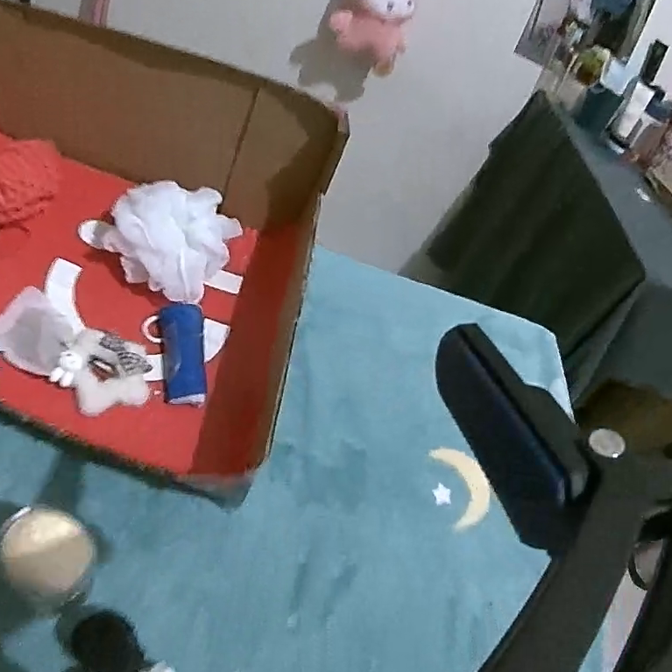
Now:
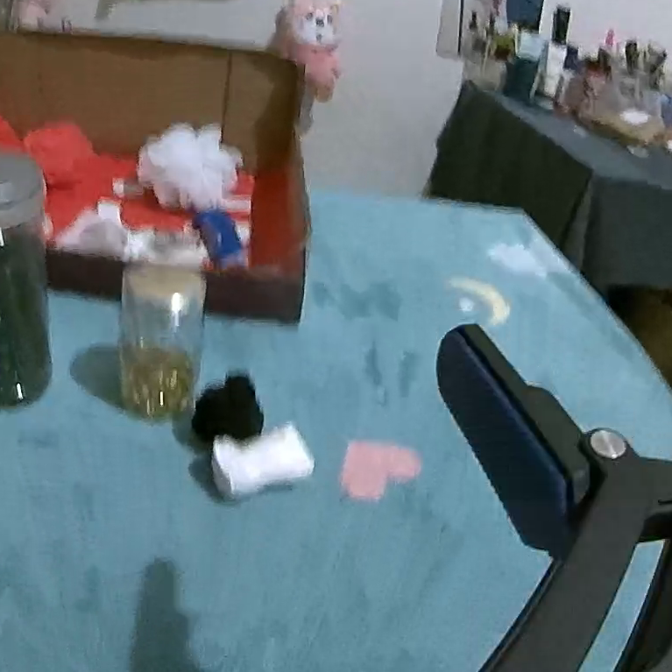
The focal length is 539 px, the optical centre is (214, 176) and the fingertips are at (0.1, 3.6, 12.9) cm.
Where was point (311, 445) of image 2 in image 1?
out of view
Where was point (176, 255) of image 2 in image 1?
[119, 384]
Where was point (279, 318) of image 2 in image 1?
[216, 500]
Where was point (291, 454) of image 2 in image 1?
out of view
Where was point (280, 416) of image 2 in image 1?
[167, 646]
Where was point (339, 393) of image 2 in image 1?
[248, 614]
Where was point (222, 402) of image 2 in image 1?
[98, 639]
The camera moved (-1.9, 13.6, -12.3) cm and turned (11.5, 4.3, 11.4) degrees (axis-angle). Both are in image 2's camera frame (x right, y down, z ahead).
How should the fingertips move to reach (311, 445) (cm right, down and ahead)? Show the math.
Same point in image 1: out of view, so can't triangulate
Depth by eye ≈ 25.1 cm
Right of the camera ≈ 5.0 cm
Down from the camera ≈ 13.9 cm
From the fingertips = (right, down, depth) - fingertips = (5.0, 13.9, 25.1) - (0.1, 3.6, 12.9) = (4.9, 10.3, 12.2) cm
Would the fingertips close on that exact spot? no
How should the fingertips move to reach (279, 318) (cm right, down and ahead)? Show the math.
Same point in image 1: (216, 500)
Lens distortion: too large to triangulate
Depth by eye ≈ 34.8 cm
Right of the camera ≈ 4.3 cm
Down from the camera ≈ 9.4 cm
From the fingertips = (right, down, depth) - fingertips = (4.3, 9.4, 34.8) - (0.1, 3.6, 12.9) = (4.2, 5.8, 21.9) cm
Would the fingertips close on that exact spot? no
